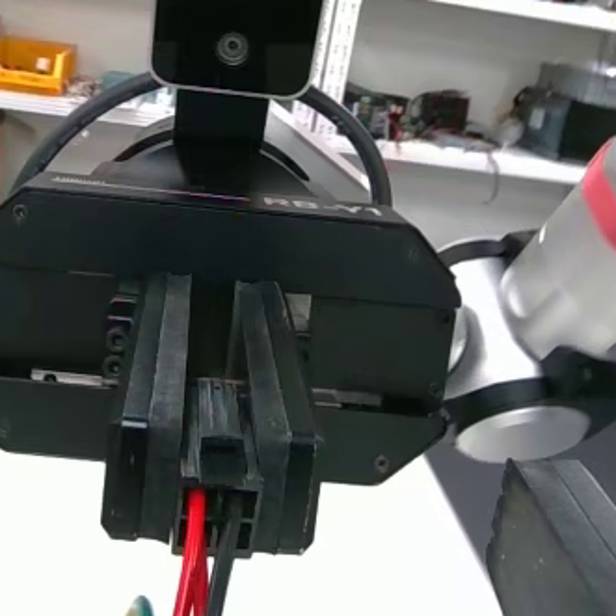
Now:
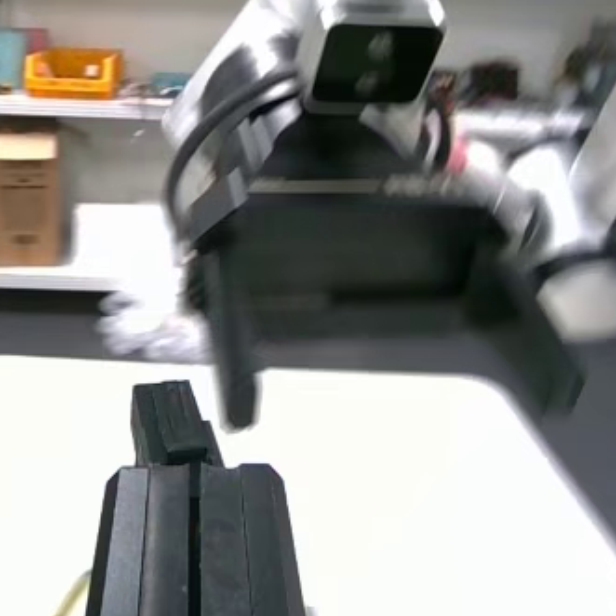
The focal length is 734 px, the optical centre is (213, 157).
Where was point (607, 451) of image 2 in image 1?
hidden
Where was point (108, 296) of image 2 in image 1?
hidden
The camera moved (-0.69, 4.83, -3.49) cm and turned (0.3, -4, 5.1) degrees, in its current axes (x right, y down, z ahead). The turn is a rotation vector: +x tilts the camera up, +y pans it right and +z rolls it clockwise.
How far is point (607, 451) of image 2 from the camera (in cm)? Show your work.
Same point in image 1: hidden, so can't triangulate
Depth by eye ~ 198.2 cm
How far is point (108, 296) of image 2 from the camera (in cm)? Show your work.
Same point in image 1: hidden, so can't triangulate
Depth by eye ~ 272.9 cm
